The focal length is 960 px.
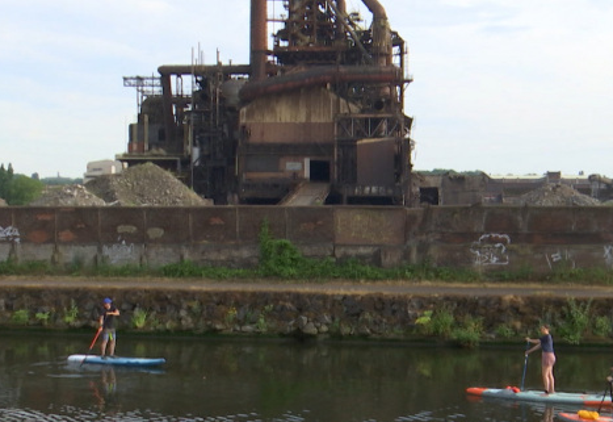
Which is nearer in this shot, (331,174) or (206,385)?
(206,385)

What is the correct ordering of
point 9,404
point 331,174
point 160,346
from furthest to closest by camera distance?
point 331,174
point 160,346
point 9,404

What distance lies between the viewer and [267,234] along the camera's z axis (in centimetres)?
3774

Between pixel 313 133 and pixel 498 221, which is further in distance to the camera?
pixel 313 133

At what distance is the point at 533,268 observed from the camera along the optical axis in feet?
117

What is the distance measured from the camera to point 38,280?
37.6 metres

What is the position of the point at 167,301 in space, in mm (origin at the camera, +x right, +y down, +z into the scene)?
(-4838, 3162, 33583)

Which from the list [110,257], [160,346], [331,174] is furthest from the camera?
[331,174]

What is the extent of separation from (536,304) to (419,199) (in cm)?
3529

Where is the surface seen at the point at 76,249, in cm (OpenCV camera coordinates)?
(-925, 154, 3914)

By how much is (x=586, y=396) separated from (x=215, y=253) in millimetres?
18451

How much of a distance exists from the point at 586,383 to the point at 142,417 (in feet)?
38.6

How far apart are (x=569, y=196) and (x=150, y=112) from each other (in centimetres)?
3674

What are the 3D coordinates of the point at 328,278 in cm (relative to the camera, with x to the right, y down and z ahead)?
(86, 256, 3655)

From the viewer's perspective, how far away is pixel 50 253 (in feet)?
129

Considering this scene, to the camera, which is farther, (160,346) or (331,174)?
(331,174)

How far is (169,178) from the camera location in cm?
5900

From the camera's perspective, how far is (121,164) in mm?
80088

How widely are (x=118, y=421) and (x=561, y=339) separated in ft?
49.1

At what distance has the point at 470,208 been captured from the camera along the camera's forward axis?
36520 millimetres

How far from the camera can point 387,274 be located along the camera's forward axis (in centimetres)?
3630

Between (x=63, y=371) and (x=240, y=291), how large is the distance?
24.7 feet

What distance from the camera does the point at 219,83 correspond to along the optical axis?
235 ft
